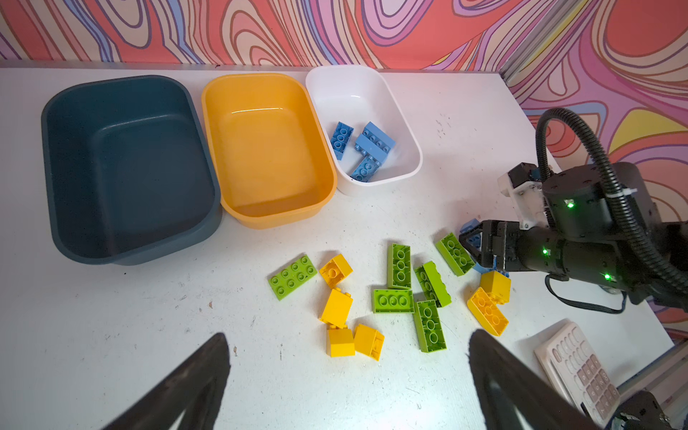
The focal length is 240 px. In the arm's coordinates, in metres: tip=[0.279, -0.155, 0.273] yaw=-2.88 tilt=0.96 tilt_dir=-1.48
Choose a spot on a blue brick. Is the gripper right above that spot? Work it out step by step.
Blue brick: at (342, 133)
Where the gripper would land: (295, 346)
Offset right in the image ≈ 0.056 m
Offset up in the image ≈ 0.330 m
Image right, in the arm's axes = (cos(yaw), sin(yaw)) = (cos(-2.88), sin(-2.88)) = (-0.966, -0.259)
Image up, in the arm's axes = (-sin(yaw), cos(yaw)) = (0.259, -0.966)
Move = offset right · image right + offset up · image up = 0.056 · (-0.966, -0.259) + 0.330 · (0.259, -0.966) = (0.031, -0.333) m
Target = tip + move = (0.279, -0.155) + (0.031, -0.333) = (0.310, -0.488) m
Distance to move = √(0.031² + (-0.333)²) = 0.334 m
Lined up (within 0.02 m)? 0.334 ≥ 0.02, so no
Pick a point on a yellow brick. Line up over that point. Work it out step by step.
Yellow brick: at (495, 284)
Where the gripper would land: (295, 346)
Offset right in the image ≈ 0.311 m
Offset up in the image ≈ 0.080 m
Image right, in the arm's axes = (cos(yaw), sin(yaw)) = (cos(-2.88), sin(-2.88)) = (-0.966, -0.259)
Image up, in the arm's axes = (-sin(yaw), cos(yaw)) = (0.259, -0.966)
Move = offset right · image right + offset up · image up = 0.311 · (-0.966, -0.259) + 0.080 · (0.259, -0.966) = (-0.280, -0.158) m
Target = tip + move = (0.279, -0.155) + (-0.280, -0.158) = (-0.001, -0.313) m
Distance to move = √((-0.280)² + (-0.158)²) = 0.322 m
Lined up already (within 0.02 m)? 0.322 ≥ 0.02, so no
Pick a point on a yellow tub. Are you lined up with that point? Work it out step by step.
Yellow tub: at (273, 163)
Where the gripper would land: (295, 346)
Offset right in the image ≈ -0.061 m
Offset up in the image ≈ 0.261 m
Image right, in the arm's axes = (cos(yaw), sin(yaw)) = (cos(-2.88), sin(-2.88)) = (-0.966, -0.259)
Image up, in the arm's axes = (-sin(yaw), cos(yaw)) = (0.259, -0.966)
Move = offset right · image right + offset up · image up = -0.061 · (-0.966, -0.259) + 0.261 · (0.259, -0.966) = (0.127, -0.236) m
Target = tip + move = (0.279, -0.155) + (0.127, -0.236) = (0.406, -0.391) m
Distance to move = √(0.127² + (-0.236)²) = 0.268 m
Lined up (within 0.02 m)? 0.268 ≥ 0.02, so no
